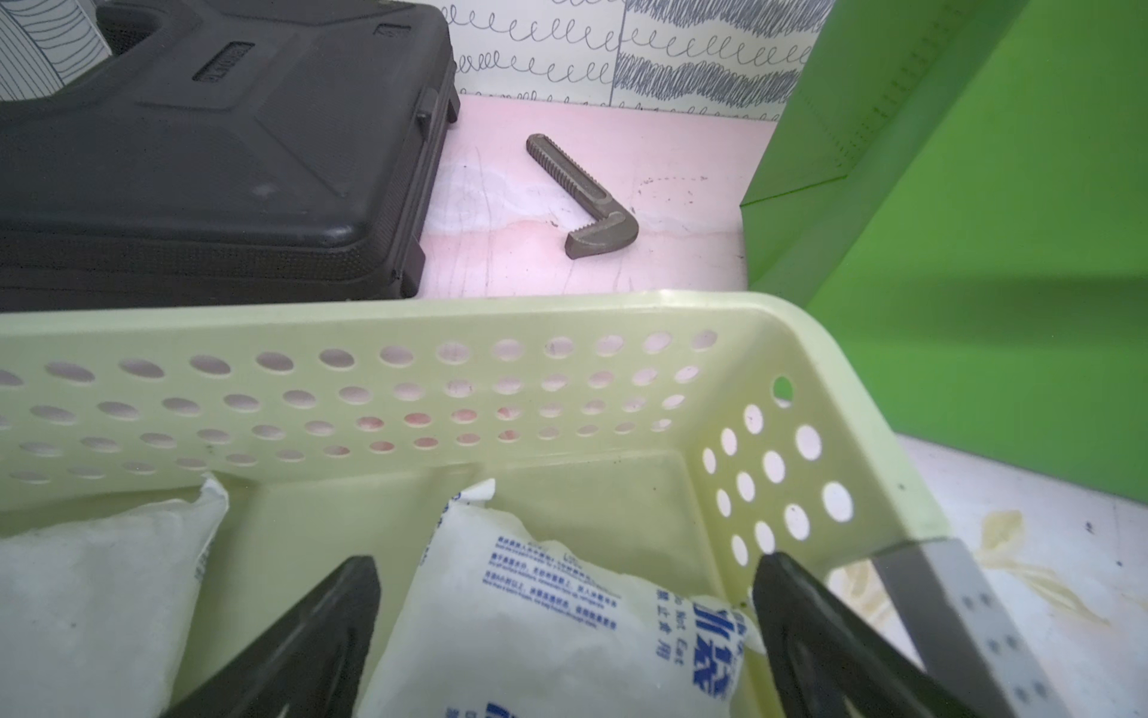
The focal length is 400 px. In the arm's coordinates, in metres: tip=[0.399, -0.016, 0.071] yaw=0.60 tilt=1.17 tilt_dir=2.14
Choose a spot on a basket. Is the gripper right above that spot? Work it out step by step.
Basket: pixel (435, 323)
Where the gripper would land: (563, 594)
Error right in the image: about -0.036 m
Error up in the image: about 0.050 m
Image right, in the arm's axes = (cos(yaw), sin(yaw)) = (cos(0.60), sin(0.60)) = (0.825, 0.565)
Image up, in the arm's axes = (-sin(yaw), cos(yaw)) = (-0.565, 0.825)
Move = error right * image right + error up * image up = -0.036 * (0.825, 0.565) + 0.050 * (-0.565, 0.825) = (-0.058, 0.021) m
New position = tip + move = (0.399, -0.016) + (-0.058, 0.021) = (0.341, 0.005) m
Distance to move = sqrt((-0.058)^2 + 0.021^2) = 0.062 m
Lined up (within 0.02 m)? 0.062 >= 0.02, so no
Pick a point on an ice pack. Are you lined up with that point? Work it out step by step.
Ice pack: pixel (546, 621)
Where the gripper would land: (563, 594)
Error right in the image: about -0.004 m
Error up in the image: about -0.006 m
Image right, in the arm's axes = (cos(yaw), sin(yaw)) = (cos(0.60), sin(0.60)) = (0.825, 0.565)
Image up, in the arm's axes = (-sin(yaw), cos(yaw)) = (-0.565, 0.825)
Move = error right * image right + error up * image up = -0.004 * (0.825, 0.565) + (-0.006) * (-0.565, 0.825) = (0.000, -0.007) m
New position = tip + move = (0.399, -0.016) + (0.000, -0.007) = (0.399, -0.023) m
Distance to move = sqrt(0.000^2 + (-0.007)^2) = 0.007 m
Lined up (within 0.02 m)? 0.007 < 0.02, so yes
